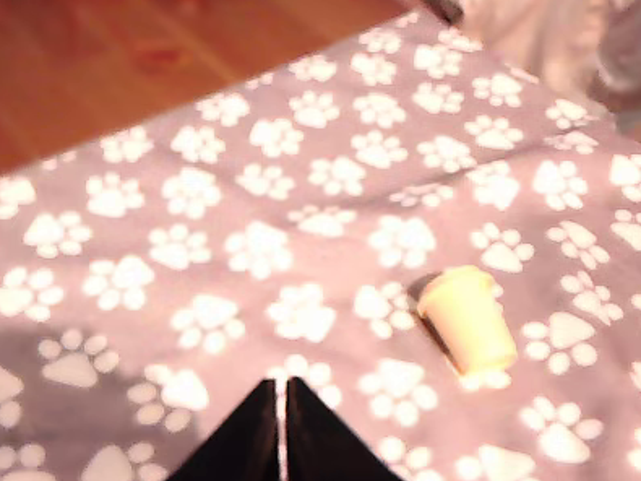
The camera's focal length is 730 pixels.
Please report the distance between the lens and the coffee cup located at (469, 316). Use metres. ~0.322 metres
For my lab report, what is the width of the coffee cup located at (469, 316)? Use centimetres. ~3.4 centimetres
